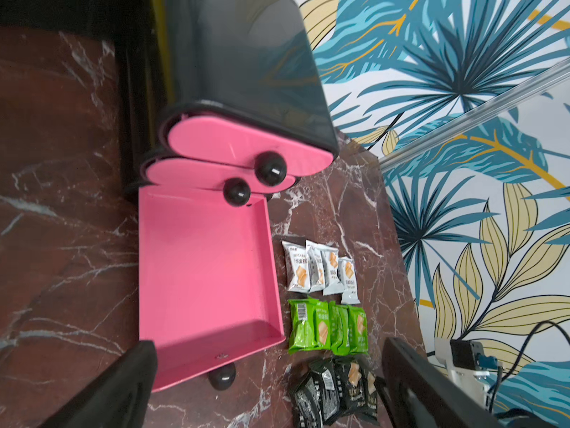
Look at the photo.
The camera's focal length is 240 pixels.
Is the pink drawer at [201, 274] less than 12 centimetres from the gripper's fingertips? (Y/N)
N
